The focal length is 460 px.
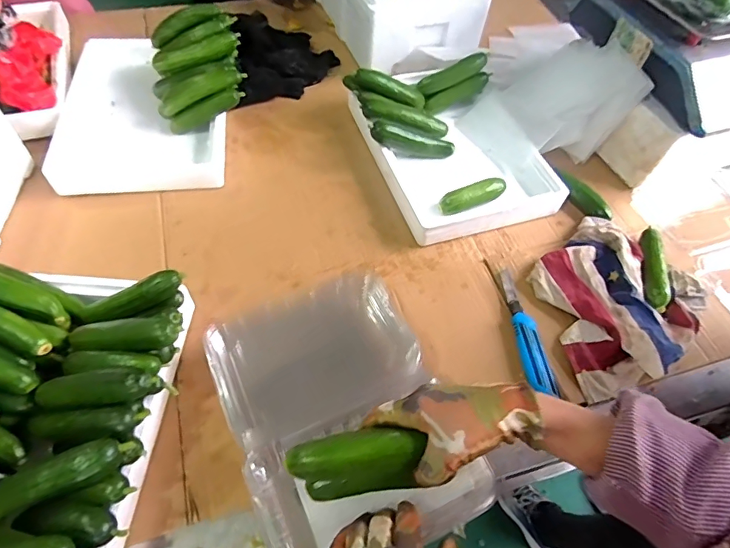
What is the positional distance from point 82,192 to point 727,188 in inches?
44.87

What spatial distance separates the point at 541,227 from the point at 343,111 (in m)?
0.415

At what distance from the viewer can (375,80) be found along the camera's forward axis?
77.2 centimetres

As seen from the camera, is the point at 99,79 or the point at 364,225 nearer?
the point at 364,225

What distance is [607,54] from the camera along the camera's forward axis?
77.3 cm

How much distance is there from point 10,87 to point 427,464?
32.36 inches

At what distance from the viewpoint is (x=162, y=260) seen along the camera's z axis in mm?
650

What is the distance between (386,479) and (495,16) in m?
1.155

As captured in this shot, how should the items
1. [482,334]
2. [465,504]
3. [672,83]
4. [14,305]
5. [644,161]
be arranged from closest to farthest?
1. [465,504]
2. [14,305]
3. [482,334]
4. [672,83]
5. [644,161]

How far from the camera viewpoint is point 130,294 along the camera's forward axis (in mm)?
520

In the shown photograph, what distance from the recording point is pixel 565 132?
29.56 inches

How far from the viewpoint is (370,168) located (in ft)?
2.597

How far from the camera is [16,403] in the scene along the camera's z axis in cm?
47.1

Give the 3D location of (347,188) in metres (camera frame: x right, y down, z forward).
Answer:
(-0.028, -0.140, 0.759)

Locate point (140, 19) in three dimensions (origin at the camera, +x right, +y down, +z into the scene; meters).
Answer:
(-0.488, -0.556, 1.008)

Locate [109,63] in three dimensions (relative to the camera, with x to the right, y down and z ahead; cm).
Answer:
(-45.9, -37.9, 83.0)

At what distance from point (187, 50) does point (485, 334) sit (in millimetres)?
651

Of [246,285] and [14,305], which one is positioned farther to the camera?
[246,285]

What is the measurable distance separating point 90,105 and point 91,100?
1.2cm

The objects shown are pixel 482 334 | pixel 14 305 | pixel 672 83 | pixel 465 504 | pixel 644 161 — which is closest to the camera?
pixel 465 504

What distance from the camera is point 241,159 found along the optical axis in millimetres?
764

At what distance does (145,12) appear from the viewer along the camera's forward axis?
1033 millimetres

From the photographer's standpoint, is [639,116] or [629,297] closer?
[629,297]
